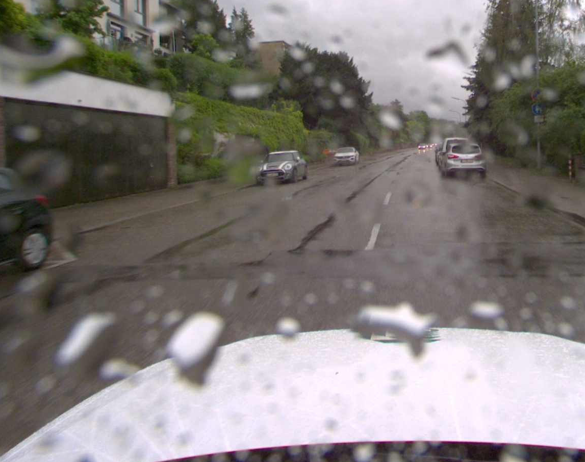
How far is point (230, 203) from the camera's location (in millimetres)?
14379

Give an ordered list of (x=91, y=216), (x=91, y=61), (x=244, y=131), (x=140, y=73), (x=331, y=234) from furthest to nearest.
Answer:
(x=244, y=131)
(x=140, y=73)
(x=91, y=61)
(x=91, y=216)
(x=331, y=234)

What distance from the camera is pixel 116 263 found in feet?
25.1

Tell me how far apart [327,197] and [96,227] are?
18.2 ft

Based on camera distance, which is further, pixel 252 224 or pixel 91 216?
pixel 91 216

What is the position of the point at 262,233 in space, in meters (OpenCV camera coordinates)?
(-0.43, 0.01, 8.85)

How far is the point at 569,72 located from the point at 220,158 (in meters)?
18.5

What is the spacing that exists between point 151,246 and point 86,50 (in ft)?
32.8

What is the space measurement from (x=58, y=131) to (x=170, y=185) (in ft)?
20.4

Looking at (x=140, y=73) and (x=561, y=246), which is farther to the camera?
(x=140, y=73)

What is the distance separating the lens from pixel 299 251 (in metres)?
7.24

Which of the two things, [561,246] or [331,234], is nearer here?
[561,246]

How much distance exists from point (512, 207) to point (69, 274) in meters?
8.67

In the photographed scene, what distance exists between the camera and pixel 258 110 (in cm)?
3496

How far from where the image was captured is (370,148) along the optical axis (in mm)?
76340

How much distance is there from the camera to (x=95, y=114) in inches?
622

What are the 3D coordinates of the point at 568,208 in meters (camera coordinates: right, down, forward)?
(5.89, -0.39, 9.75)

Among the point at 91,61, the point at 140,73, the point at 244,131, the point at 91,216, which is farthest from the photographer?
the point at 244,131

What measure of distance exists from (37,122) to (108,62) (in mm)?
5497

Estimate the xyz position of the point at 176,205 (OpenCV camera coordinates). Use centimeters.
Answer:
(-321, -82, 1542)

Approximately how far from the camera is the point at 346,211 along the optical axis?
434 inches

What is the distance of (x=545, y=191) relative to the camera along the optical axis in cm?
1301

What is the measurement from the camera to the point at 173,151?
20386 mm
